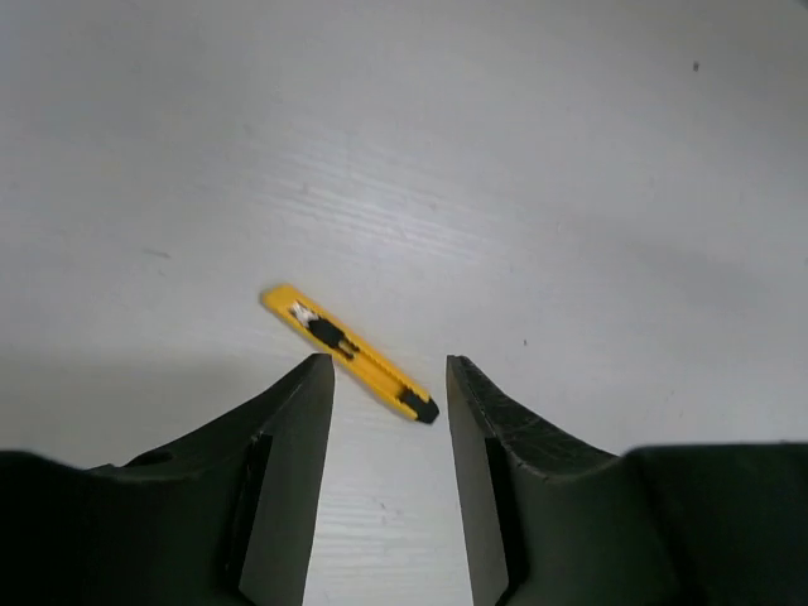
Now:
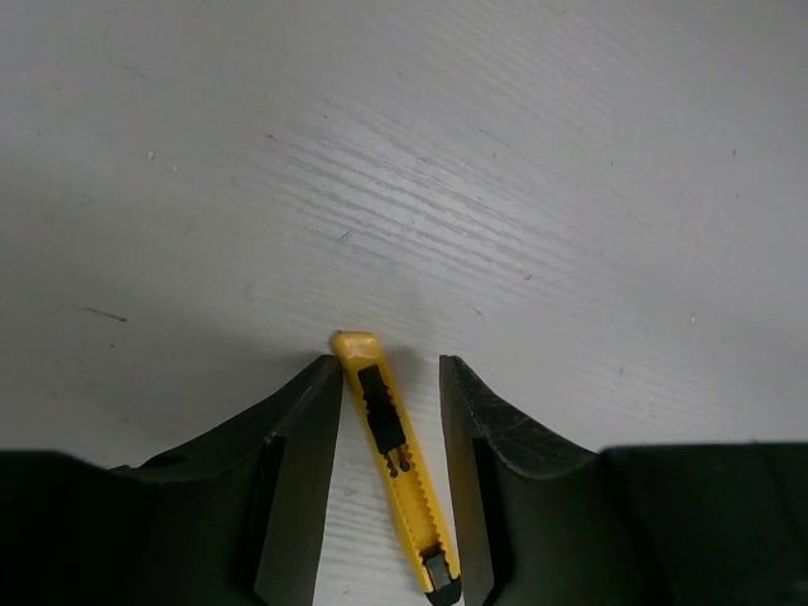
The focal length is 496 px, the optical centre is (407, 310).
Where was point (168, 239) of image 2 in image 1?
[188, 190]
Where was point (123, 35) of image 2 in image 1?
[145, 61]
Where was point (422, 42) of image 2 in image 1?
[338, 46]
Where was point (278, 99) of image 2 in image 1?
[248, 92]
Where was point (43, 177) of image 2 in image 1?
[105, 156]
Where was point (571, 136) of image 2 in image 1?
[449, 99]
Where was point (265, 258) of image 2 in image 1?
[253, 198]
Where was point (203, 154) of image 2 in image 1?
[204, 132]
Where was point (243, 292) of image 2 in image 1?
[241, 222]
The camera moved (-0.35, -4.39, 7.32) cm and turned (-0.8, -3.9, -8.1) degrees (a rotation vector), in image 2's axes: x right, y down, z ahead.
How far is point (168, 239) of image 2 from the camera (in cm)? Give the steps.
In image 1: (188, 190)
Lens distortion: small
With the camera's turn undone = (188, 190) rotated by (0.8, 3.9, 8.1) degrees = (245, 159)
Shift in y = 159 - 239 = -80 px
Pixels from centre = 159 - 310 = -151 px
Depth = (focal length · move down - pixels from centre · move ahead) / shift = (496 · (-4.39) - (-151) · 7.32) / (-80) = (-2177.44 - (-1105.32)) / (-80) = -1072.12 / (-80) = 13.4 cm
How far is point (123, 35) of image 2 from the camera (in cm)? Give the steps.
In image 1: (145, 61)
Lens distortion: small
With the camera's turn undone = (145, 61) rotated by (0.8, 3.9, 8.1) degrees = (222, 29)
Shift in x = 222 - 123 = 99 px
Pixels from centre = 222 - 407 = -185 px
Depth = (focal length · move right - pixels from centre · move ahead) / shift = (496 · (-0.35) - (-185) · 7.32) / 99 = (-173.6 - (-1354.2)) / 99 = 1180.6 / 99 = 11.9 cm
